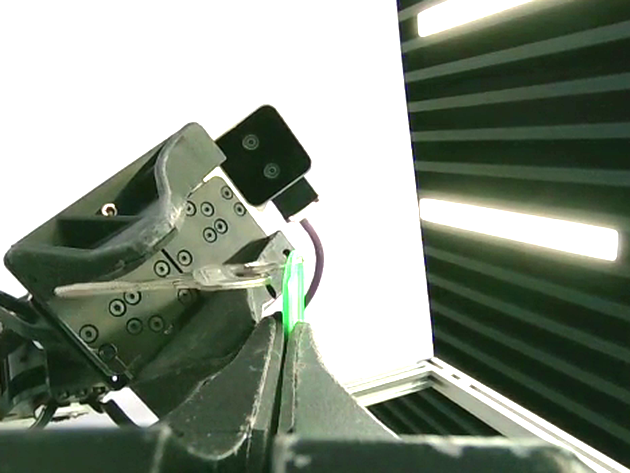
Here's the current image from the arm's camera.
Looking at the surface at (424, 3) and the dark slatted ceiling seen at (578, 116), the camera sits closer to the dark slatted ceiling seen at (578, 116).
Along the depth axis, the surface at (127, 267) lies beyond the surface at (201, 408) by 11.0 centimeters.
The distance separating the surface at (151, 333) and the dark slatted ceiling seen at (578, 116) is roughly 198.6 centimeters.
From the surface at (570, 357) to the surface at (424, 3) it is 163.6 centimeters.
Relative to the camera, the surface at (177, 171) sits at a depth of 20.8 centimeters.
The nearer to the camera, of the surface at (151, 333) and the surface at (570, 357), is the surface at (151, 333).
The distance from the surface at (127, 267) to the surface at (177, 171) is 4.2 centimeters.
